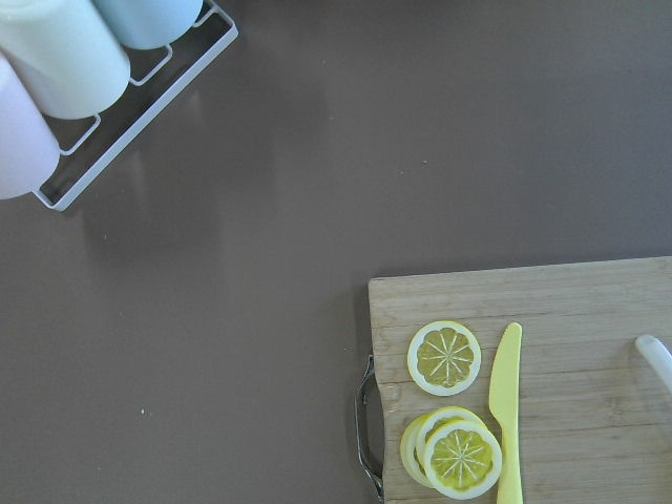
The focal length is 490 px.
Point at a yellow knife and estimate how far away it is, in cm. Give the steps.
Pixel: (502, 399)
Endpoints: (491, 413), (518, 413)
Size in pixels = 518 − 491 = 27 px
True size ≈ 2.0 cm
Depth = focal length × true size / size in pixels = 490 × 2.0 / 27 = 36.3 cm
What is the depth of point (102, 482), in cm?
40.2
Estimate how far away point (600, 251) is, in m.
0.41
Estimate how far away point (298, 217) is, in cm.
42.3
